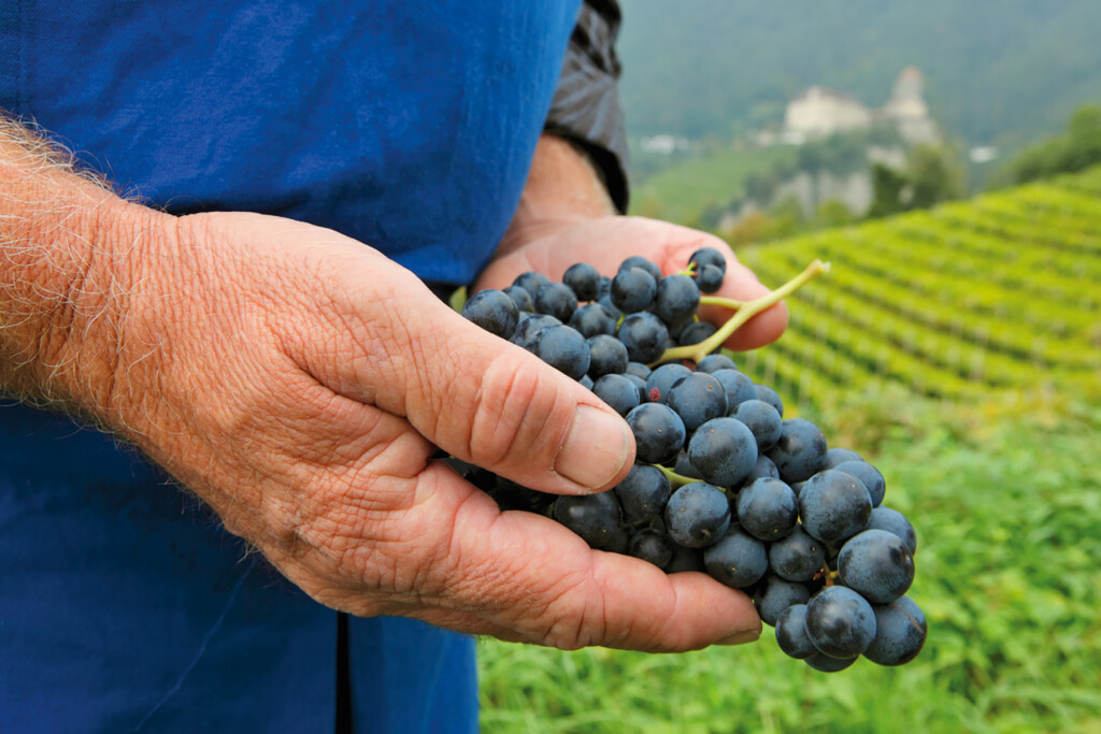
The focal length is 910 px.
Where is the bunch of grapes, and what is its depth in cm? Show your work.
Pixel: (716, 459)
Edges: (531, 274), (911, 657)
Apparent size = √((911 - 531)² + (657 - 274)²) = 540 px
Physical size ≈ 13.0 cm
Distance from the camera = focal length · physical size / apparent size = 910 · 13.0 / 540 = 21.9 cm
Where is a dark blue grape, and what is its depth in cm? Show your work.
Pixel: (876, 565)
Edges: (841, 547), (911, 584)
Apparent size = √((911 - 841)² + (584 - 547)²) = 79 px
Physical size ≈ 1.8 cm
Distance from the camera = focal length · physical size / apparent size = 910 · 1.8 / 79 = 20.7 cm
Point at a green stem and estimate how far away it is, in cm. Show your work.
Pixel: (743, 315)
Edges: (657, 361), (827, 264)
Apparent size = √((827 - 657)² + (361 - 264)²) = 196 px
Physical size ≈ 5.9 cm
Distance from the camera = focal length · physical size / apparent size = 910 · 5.9 / 196 = 27.4 cm
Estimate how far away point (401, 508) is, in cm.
20.3
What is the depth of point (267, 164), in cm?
22.5
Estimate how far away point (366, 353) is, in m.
0.189
